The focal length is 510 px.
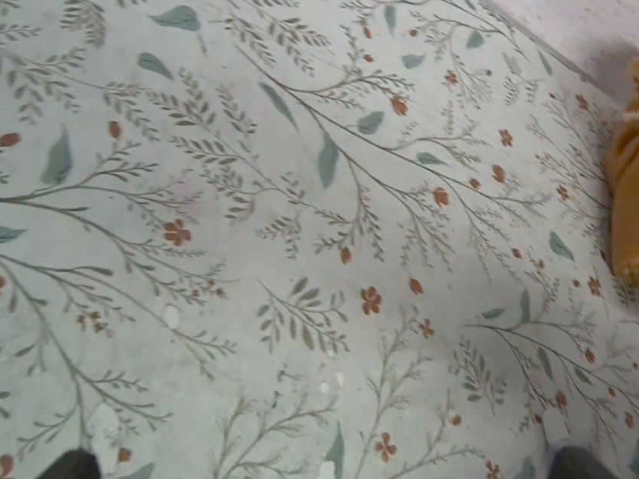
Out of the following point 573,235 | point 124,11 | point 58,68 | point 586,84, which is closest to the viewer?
point 58,68

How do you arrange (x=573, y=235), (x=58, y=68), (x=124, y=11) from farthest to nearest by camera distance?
(x=573, y=235)
(x=124, y=11)
(x=58, y=68)

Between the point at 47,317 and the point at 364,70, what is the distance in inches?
10.48

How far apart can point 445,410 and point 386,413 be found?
0.147ft

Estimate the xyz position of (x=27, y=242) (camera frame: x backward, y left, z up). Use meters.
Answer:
(-0.255, 0.142, 0.000)

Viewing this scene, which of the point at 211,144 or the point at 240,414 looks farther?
the point at 211,144

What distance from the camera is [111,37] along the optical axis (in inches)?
11.91

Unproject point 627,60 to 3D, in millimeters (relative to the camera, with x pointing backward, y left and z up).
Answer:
(-552, -351, 192)

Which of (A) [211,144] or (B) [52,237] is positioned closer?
(B) [52,237]

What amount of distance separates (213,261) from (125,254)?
0.153ft

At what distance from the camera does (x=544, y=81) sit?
496 millimetres

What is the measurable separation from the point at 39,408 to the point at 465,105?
14.20 inches

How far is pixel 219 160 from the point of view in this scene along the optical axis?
1.036 ft

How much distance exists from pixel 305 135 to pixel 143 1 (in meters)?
0.13

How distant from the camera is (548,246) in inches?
16.86

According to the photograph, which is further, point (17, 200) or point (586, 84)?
point (586, 84)

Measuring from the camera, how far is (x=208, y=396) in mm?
273

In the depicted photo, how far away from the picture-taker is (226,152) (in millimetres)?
319

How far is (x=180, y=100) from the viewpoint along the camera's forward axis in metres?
0.31

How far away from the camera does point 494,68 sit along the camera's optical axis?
462 millimetres

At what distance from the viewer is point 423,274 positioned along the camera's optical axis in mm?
356

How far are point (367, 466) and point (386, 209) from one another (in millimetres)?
153

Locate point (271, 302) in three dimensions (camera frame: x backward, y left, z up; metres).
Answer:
(-0.304, 0.028, -0.033)
